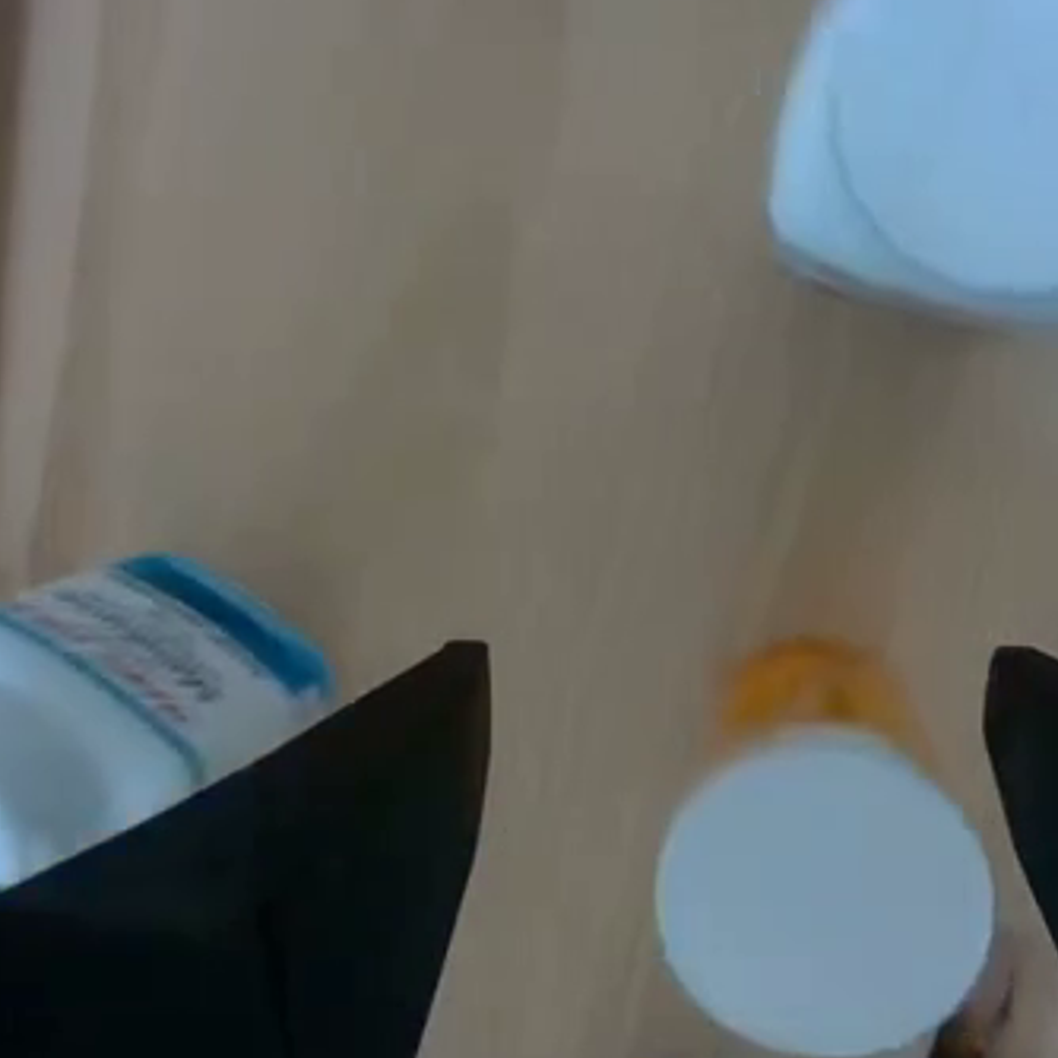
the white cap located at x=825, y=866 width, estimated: 4 cm.
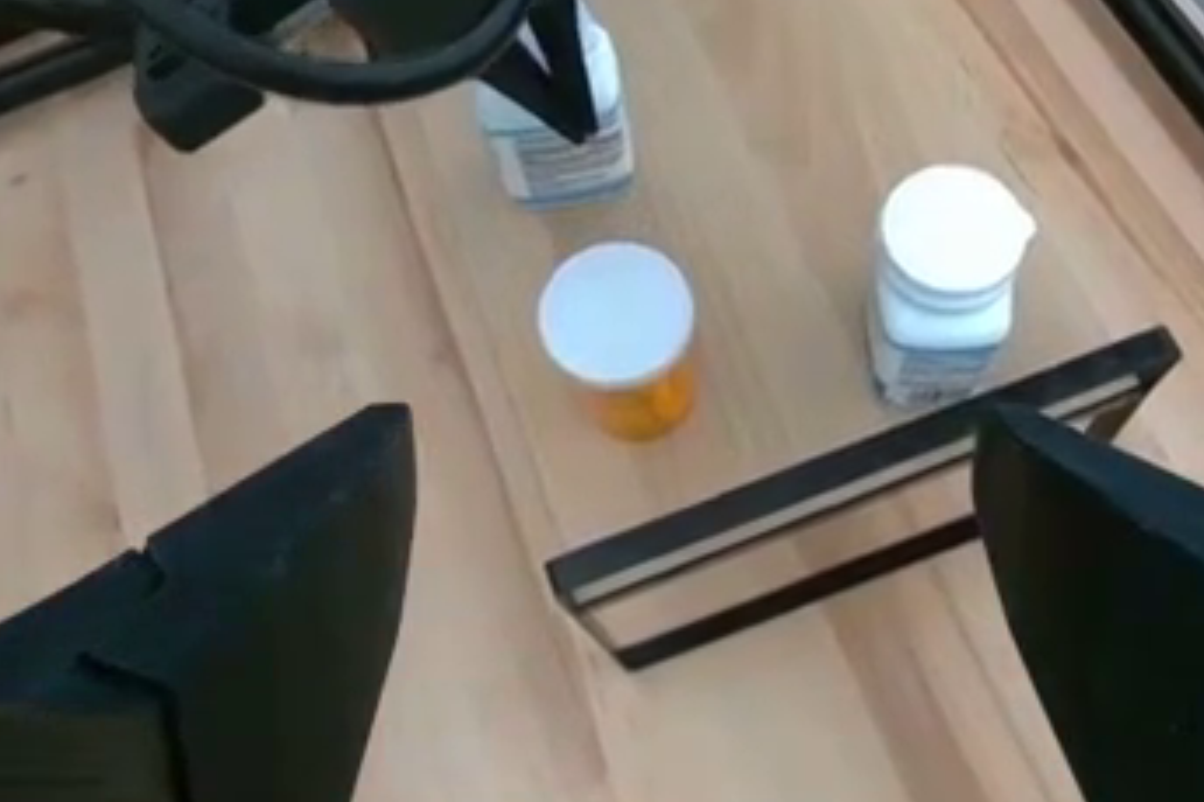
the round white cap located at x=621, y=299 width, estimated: 5 cm.
